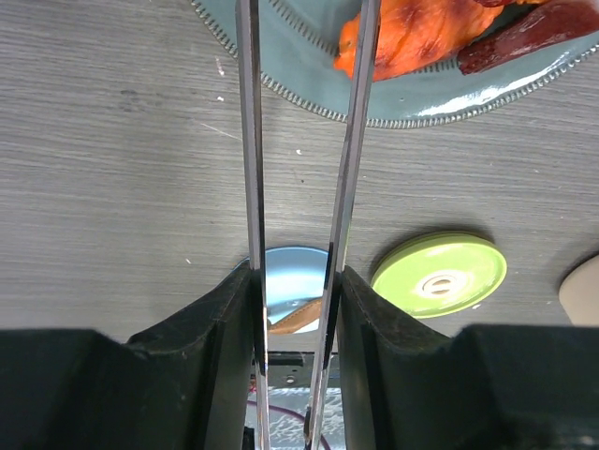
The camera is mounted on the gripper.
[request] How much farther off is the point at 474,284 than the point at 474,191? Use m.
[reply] 0.067m
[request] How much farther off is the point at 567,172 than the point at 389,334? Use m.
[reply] 0.175m
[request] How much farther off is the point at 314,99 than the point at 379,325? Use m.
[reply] 0.096m
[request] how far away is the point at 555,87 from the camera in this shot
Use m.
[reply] 0.204m
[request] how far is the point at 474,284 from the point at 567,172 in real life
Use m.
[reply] 0.120m
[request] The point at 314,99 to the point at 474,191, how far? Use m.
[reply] 0.147m
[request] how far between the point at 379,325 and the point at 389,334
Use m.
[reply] 0.006m
